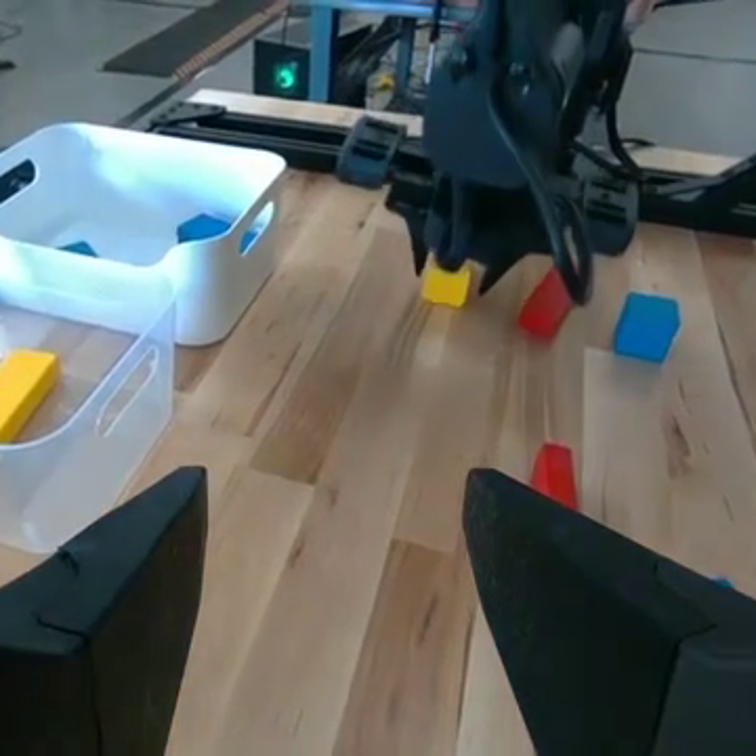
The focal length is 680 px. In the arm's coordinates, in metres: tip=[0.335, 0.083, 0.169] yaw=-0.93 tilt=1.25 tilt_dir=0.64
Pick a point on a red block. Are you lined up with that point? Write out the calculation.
Red block: pixel (555, 465)
Going straight down, the gripper lands: below the picture
Offset right in the picture ≈ 0.119 m
Offset up in the picture ≈ 0.162 m
Picture right, in the arm's axes = (cos(yaw), sin(yaw)) = (cos(-0.93), sin(-0.93)) = (0.598, -0.802)
Picture up, in the arm's axes = (-sin(yaw), cos(yaw)) = (0.802, 0.598)
Move = offset right × picture right + offset up × picture up = 0.119 × (0.598, -0.802) + 0.162 × (0.802, 0.598) = (0.201, 0.001) m
New position = tip + move = (0.335, 0.083) + (0.201, 0.001) = (0.536, 0.084) m
Length of the move = √(0.201² + 0.001²) = 0.201 m
Lined up (within 0.02 m)? 0.201 ≥ 0.02, so no
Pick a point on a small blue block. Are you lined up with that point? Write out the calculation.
Small blue block: pixel (647, 322)
Going straight down, the gripper lands: below the picture
Offset right in the picture ≈ 0.214 m
Offset up in the picture ≈ 0.284 m
Picture right, in the arm's axes = (cos(yaw), sin(yaw)) = (cos(-0.93), sin(-0.93)) = (0.598, -0.802)
Picture up, in the arm's axes = (-sin(yaw), cos(yaw)) = (0.802, 0.598)
Move = offset right × picture right + offset up × picture up = 0.214 × (0.598, -0.802) + 0.284 × (0.802, 0.598) = (0.356, -0.002) m
New position = tip + move = (0.335, 0.083) + (0.356, -0.002) = (0.691, 0.081) m
Length of the move = √(0.356² + (-0.002)²) = 0.356 m
Lined up (within 0.02 m)? 0.356 ≥ 0.02, so no
